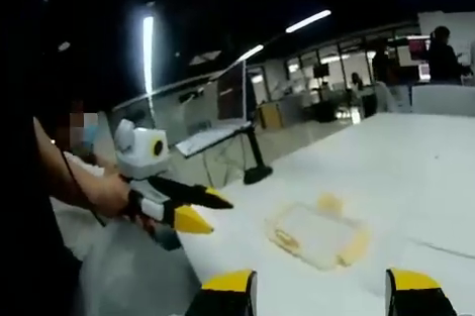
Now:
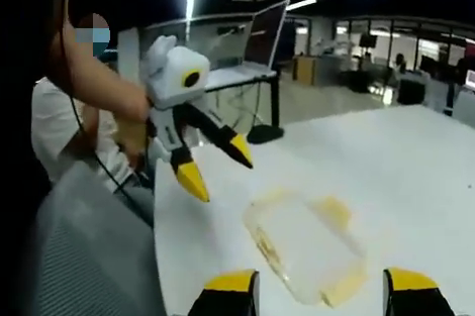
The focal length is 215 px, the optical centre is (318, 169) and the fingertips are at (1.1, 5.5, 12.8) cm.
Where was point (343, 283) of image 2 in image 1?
[351, 249]
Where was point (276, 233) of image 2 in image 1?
[290, 230]
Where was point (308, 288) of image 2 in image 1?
[326, 259]
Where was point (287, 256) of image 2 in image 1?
[304, 242]
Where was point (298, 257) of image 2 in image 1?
[313, 242]
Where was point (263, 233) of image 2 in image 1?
[281, 232]
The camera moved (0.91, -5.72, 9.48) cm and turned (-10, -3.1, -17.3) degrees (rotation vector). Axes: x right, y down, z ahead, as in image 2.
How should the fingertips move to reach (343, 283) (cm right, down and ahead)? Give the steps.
Match in image 1: (351, 249)
Lens distortion: too large to triangulate
Estimated depth ≈ 22.6 cm
Right of the camera ≈ 2.9 cm
Down from the camera ≈ 13.5 cm
From the fingertips = (right, down, depth) - fingertips = (2.9, 13.5, 22.6) - (1.1, 5.5, 12.8) = (1.8, 8.0, 9.8) cm
Between the fingers? no
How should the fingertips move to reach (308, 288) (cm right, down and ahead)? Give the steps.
Match in image 1: (326, 259)
Lens distortion: too large to triangulate
Estimated depth ≈ 22.0 cm
Right of the camera ≈ -1.1 cm
Down from the camera ≈ 13.7 cm
From the fingertips = (right, down, depth) - fingertips = (-1.1, 13.7, 22.0) - (1.1, 5.5, 12.8) = (-2.2, 8.2, 9.2) cm
Between the fingers? no
